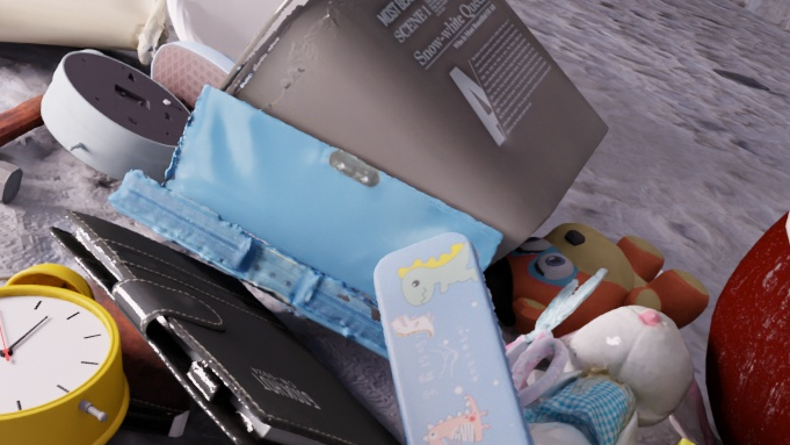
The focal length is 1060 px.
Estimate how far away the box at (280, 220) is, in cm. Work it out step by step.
Edges: (190, 116), (484, 268)
True span ≈ 21.3 cm
Apparent span = √((484 - 190)² + (268 - 116)²) = 331 px
Depth = focal length · true span / apparent span = 1060 · 21.3 / 331 = 68.2 cm
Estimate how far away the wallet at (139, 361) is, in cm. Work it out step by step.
Edges: (95, 282), (128, 429)
True span ≈ 8.7 cm
Apparent span = √((128 - 95)² + (429 - 282)²) = 151 px
Depth = focal length · true span / apparent span = 1060 · 8.7 / 151 = 61.1 cm
